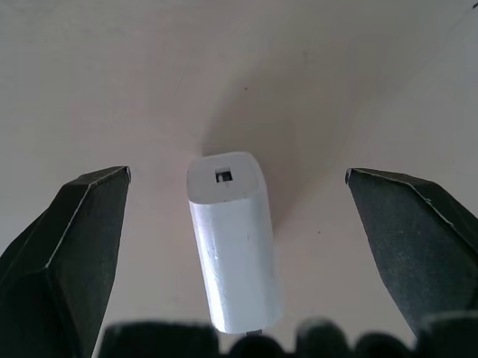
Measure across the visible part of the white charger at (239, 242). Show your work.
Actual size ≈ 2.5 cm
Edge pixels: (198, 250), (272, 237)
Apparent size = √((272 − 198)² + (250 − 237)²) = 75 px
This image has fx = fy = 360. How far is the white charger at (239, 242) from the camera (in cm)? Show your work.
Distance from the camera = focal length × actual size ÷ apparent size = 360 × 2.5 ÷ 75 = 12.0 cm
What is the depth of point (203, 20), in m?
0.12
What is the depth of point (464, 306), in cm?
6.2
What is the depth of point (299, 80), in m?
0.13
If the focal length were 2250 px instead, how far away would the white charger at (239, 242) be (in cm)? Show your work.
Distance from the camera = focal length × actual size ÷ apparent size = 2250 × 2.5 ÷ 75 = 75.0 cm
